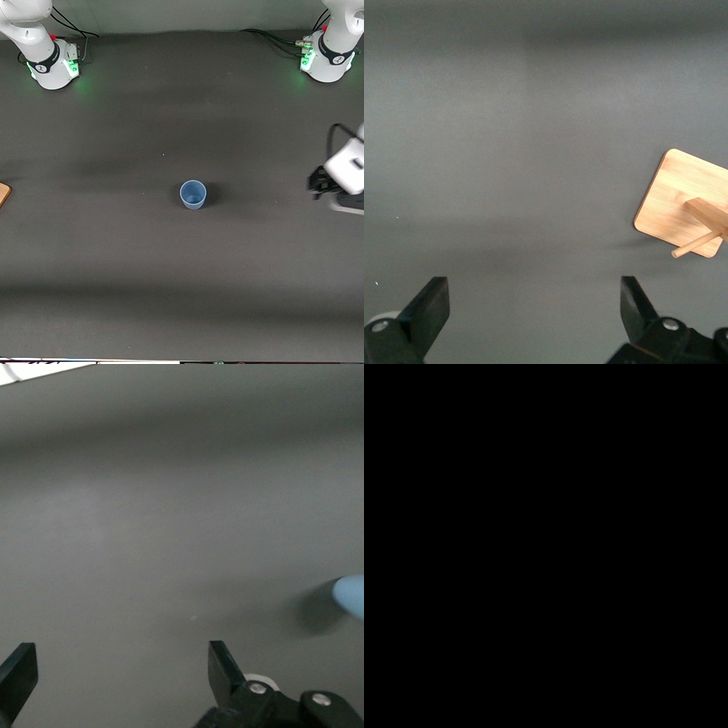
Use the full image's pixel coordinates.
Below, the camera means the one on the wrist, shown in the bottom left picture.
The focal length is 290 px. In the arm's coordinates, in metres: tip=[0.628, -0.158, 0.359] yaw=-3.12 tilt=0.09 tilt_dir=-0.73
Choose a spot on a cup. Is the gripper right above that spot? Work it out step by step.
Cup: at (361, 601)
Where the gripper would land: (150, 579)
Offset right in the image ≈ 0.324 m
Offset up in the image ≈ -0.030 m
Image right, in the arm's axes = (cos(yaw), sin(yaw)) = (cos(-3.12), sin(-3.12)) = (-1.000, -0.022)
Image up, in the arm's axes = (-sin(yaw), cos(yaw)) = (0.022, -1.000)
Move = offset right × image right + offset up × image up = 0.324 × (-1.000, -0.022) + (-0.030) × (0.022, -1.000) = (-0.325, 0.023) m
Goal = tip + move = (0.628, -0.158) + (-0.325, 0.023) = (0.303, -0.135) m
Distance to move = √((-0.325)² + 0.023²) = 0.326 m
Lined up (within 0.02 m)? 0.326 ≥ 0.02, so no
